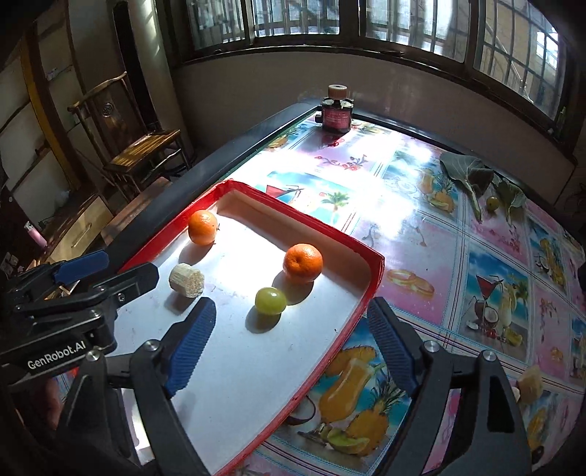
1. Could you work out the distance between pixel (378, 326) and pixel (195, 395) (millimeters)?
158
2. How far away from the viewer does pixel (378, 326) sit (millimeters)?
98
3. Pixel (119, 244) nearer to the lens than pixel (383, 97)?
yes
4. Camera distance of pixel (358, 394) (millimeters)?
144
5. What's the distance to pixel (251, 54) from the camera position (millimeters)?
965
6. Would you say pixel (195, 395) or pixel (316, 115) is farther from the camera?
pixel (316, 115)
